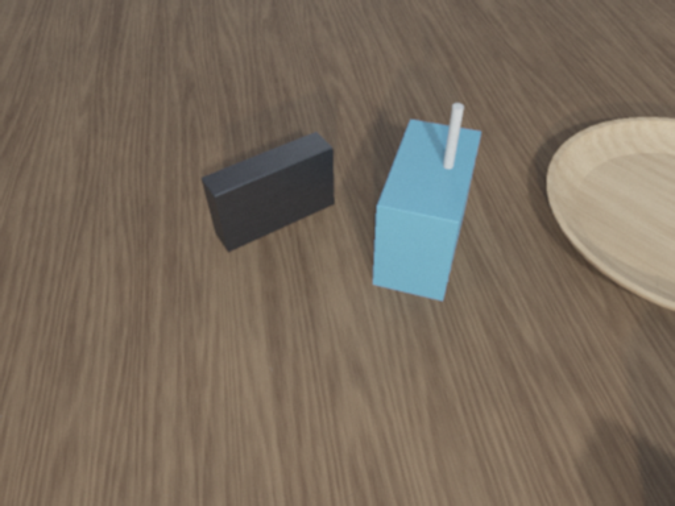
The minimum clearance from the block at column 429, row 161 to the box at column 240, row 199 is 5cm.
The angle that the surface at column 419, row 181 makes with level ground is 0 deg.
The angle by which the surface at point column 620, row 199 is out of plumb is 90 deg.
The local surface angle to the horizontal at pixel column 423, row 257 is 90 deg.
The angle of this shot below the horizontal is 49 deg.
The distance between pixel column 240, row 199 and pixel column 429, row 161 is 13cm.
